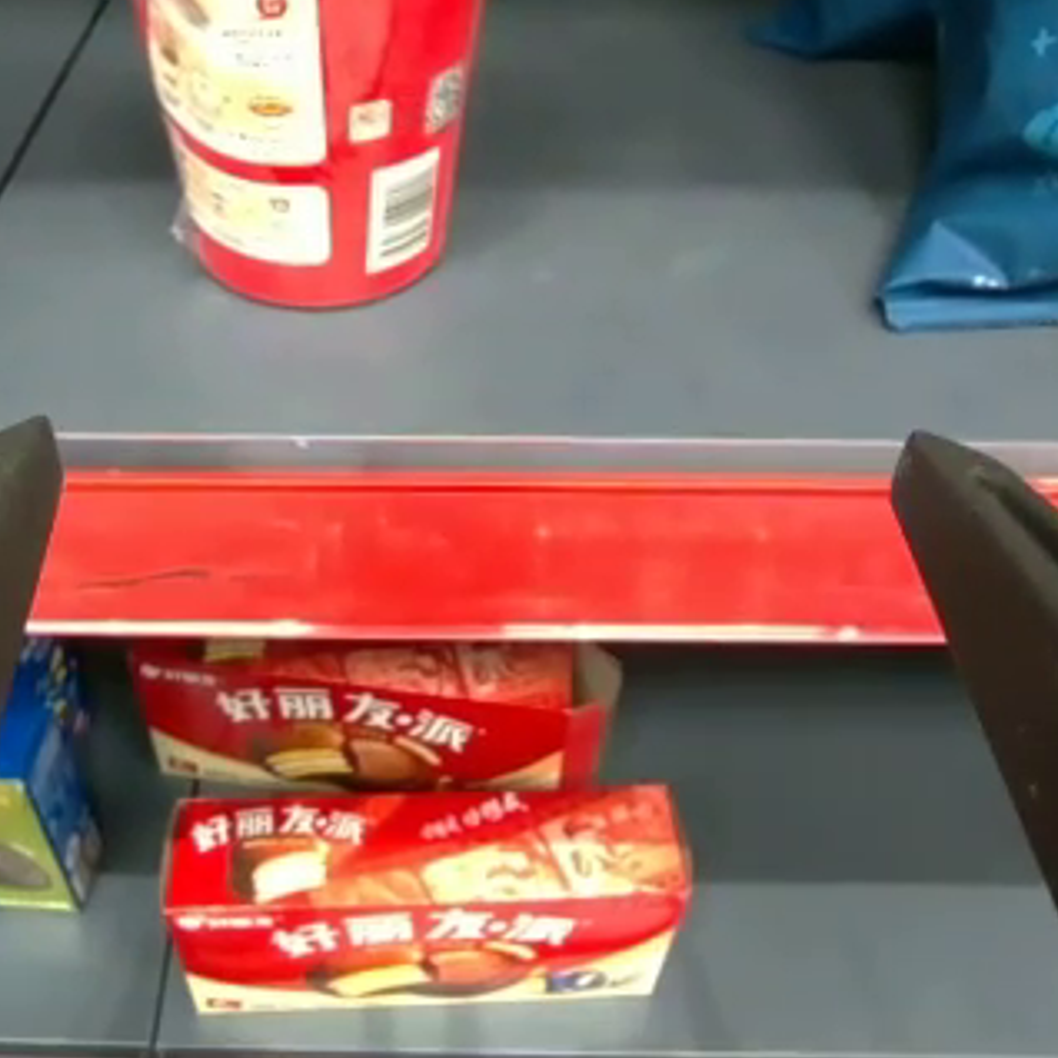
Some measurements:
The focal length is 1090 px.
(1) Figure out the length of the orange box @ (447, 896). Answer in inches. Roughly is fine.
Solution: 10 in
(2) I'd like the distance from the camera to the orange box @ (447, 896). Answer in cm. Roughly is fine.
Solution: 51 cm
